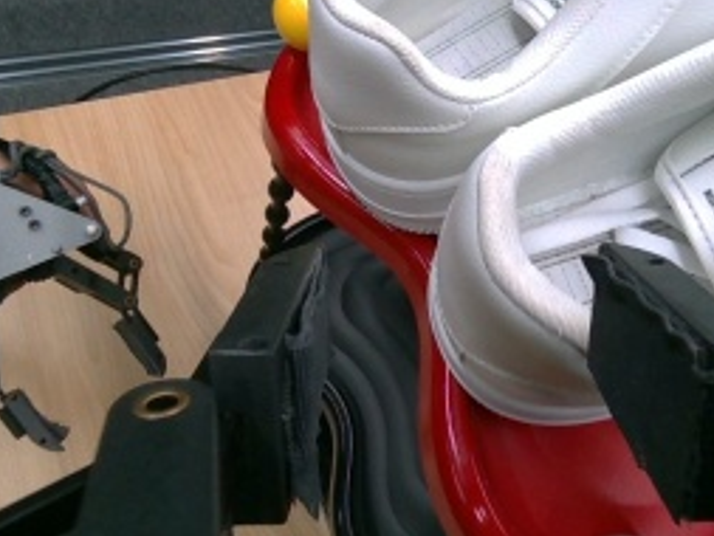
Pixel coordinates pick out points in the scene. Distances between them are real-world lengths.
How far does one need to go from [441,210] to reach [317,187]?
0.219ft

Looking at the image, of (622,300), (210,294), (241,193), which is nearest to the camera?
(622,300)

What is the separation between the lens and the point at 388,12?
216 millimetres

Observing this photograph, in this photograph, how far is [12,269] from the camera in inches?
11.21

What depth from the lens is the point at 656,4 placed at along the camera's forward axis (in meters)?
0.16

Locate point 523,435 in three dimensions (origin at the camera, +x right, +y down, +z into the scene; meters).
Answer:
(0.061, 0.061, 0.220)

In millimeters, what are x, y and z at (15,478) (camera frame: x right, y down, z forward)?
(-246, 152, 470)

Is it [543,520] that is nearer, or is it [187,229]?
[543,520]

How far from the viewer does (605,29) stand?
0.537ft

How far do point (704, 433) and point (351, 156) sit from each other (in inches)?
6.30

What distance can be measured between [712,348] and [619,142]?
11.0cm

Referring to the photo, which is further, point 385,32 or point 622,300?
point 385,32

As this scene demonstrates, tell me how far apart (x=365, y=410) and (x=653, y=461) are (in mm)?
360

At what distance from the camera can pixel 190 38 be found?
1.61m

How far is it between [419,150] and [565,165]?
0.158ft

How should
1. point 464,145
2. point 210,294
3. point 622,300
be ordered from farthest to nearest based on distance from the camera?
point 210,294
point 464,145
point 622,300

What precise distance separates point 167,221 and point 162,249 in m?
0.03

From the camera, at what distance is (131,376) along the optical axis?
518 mm

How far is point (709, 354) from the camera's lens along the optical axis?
0.224ft

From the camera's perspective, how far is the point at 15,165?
30.4 cm

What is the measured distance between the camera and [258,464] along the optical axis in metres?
0.07

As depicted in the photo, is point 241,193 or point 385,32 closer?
point 385,32

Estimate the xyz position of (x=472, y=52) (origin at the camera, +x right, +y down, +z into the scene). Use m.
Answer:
(0.044, -0.082, 0.227)
